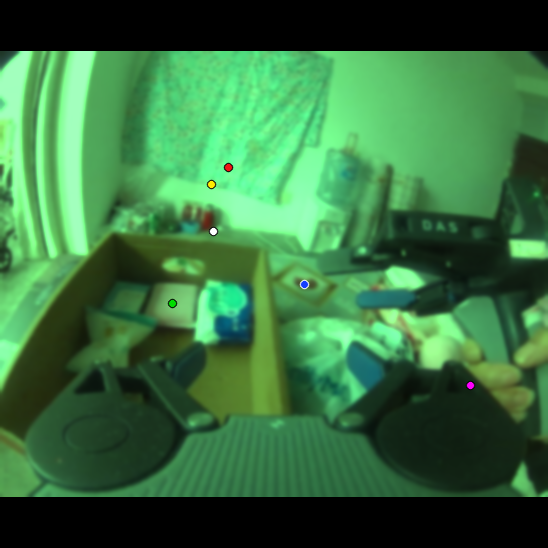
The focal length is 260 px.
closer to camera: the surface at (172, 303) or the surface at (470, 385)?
the surface at (470, 385)

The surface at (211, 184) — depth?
roughly 170 centimetres

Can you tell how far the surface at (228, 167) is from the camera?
roughly 165 centimetres

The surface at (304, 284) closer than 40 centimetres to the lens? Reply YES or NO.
NO

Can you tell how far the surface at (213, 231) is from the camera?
roughly 183 centimetres

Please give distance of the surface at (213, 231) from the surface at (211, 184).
roughly 35 centimetres

